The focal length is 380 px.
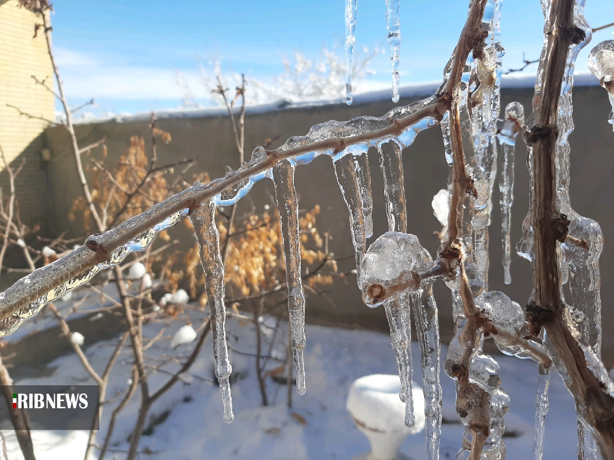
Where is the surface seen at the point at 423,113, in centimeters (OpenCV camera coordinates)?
(9, -9, 31)

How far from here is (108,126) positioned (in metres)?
3.95

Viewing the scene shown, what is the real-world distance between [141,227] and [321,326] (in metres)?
3.08

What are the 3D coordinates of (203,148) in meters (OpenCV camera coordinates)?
(-0.93, -0.73, 3.42)

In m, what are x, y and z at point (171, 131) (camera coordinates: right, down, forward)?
(-1.26, -0.92, 3.52)

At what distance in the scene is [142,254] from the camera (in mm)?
2404

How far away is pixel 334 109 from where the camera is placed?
298 cm

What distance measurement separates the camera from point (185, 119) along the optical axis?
11.4ft

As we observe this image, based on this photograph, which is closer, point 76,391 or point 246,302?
point 76,391

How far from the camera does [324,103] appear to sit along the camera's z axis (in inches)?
118

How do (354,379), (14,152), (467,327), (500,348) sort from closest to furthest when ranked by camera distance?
(467,327) < (500,348) < (354,379) < (14,152)

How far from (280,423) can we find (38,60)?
505cm

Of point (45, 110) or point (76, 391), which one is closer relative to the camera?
point (76, 391)

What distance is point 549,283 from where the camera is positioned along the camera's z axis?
10.1 inches

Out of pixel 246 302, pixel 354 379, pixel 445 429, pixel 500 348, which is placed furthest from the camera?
pixel 246 302

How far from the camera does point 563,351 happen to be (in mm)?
239

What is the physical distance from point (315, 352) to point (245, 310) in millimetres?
937

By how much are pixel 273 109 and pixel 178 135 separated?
38.3 inches

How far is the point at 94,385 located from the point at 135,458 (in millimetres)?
818

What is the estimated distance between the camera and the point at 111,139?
3.93 metres

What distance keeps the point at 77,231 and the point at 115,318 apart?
1742 mm

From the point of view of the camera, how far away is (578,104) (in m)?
2.31
